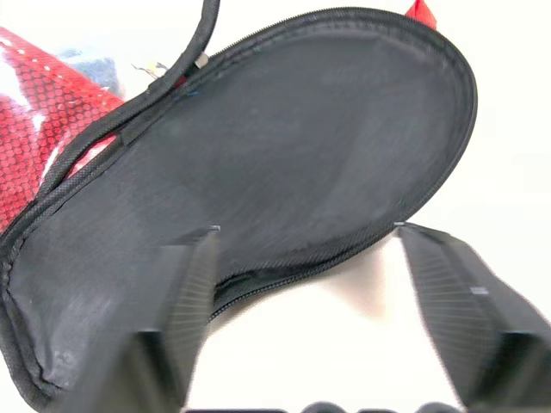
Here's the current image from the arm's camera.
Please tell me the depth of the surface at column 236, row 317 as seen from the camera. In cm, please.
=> 14.6 centimetres
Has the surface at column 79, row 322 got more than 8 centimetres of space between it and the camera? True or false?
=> true
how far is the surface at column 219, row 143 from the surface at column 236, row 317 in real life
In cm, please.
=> 8.4 centimetres
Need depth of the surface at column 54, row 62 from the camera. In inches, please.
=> 7.3 inches
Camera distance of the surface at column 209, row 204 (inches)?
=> 6.3 inches
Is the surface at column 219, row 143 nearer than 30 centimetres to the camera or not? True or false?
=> true
